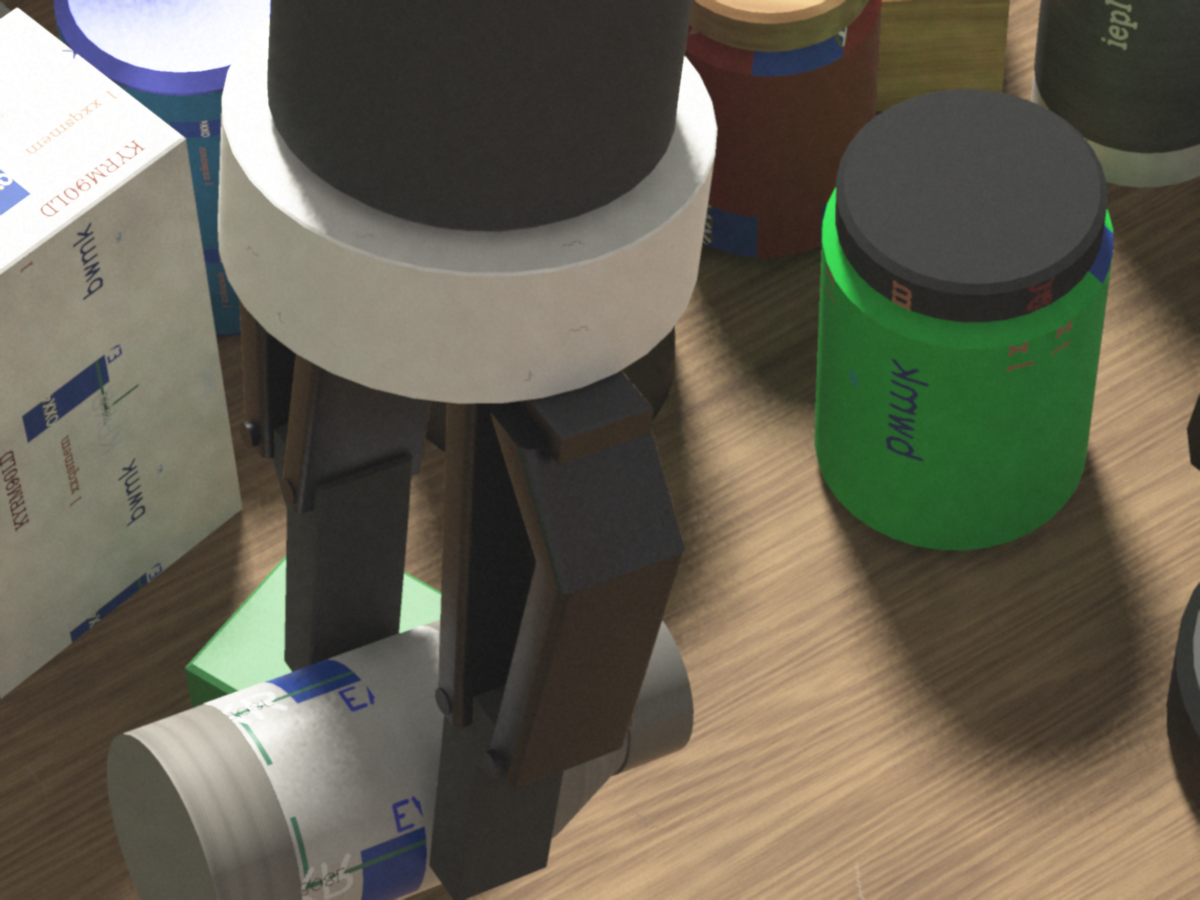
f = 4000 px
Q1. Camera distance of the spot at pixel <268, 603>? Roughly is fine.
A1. 101 cm

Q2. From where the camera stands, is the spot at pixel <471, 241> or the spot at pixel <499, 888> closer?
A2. the spot at pixel <471, 241>

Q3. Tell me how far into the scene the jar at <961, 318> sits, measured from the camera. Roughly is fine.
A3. 100 cm

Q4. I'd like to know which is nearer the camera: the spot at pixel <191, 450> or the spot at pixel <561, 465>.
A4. the spot at pixel <561, 465>

